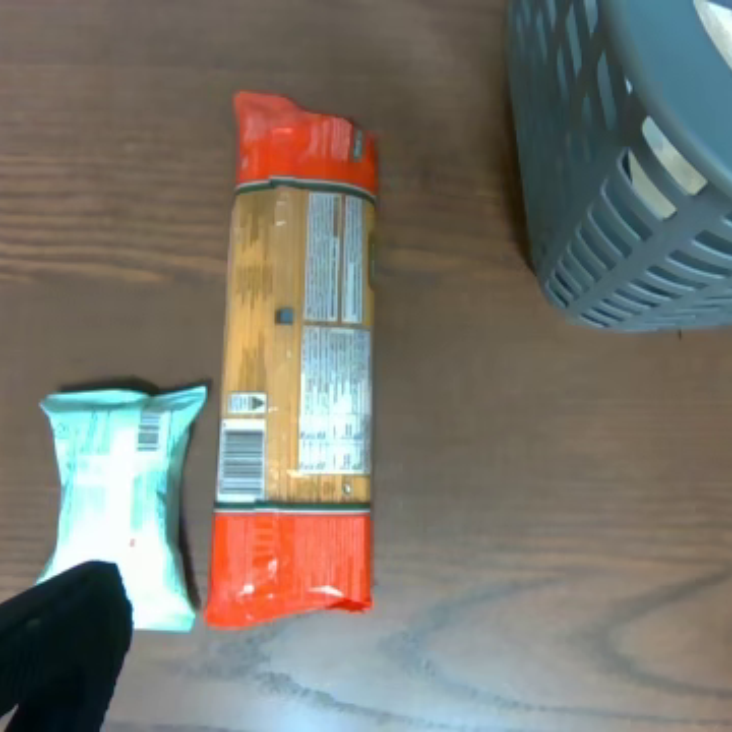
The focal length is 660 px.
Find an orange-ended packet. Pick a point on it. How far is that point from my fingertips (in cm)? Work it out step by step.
Where the fingertips would meet: at (433, 600), depth ~ 9.5 cm
Orange-ended packet: at (293, 509), depth ~ 34.7 cm
Forward = object depth - fingertip depth = 34.7 - 9.5 = 25.2 cm
Right of the fingertips ~ -7.6 cm
Down from the fingertips ~ 4.1 cm
Total distance = sqrt(forward**2 + right**2 + down**2) = sqrt(25.2**2 + (-7.6)**2 + 4.1**2) = 26.6 cm
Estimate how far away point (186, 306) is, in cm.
39.2
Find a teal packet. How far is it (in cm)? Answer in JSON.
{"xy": [120, 430], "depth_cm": 34.4}
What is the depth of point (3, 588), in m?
0.356
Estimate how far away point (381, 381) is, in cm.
39.6
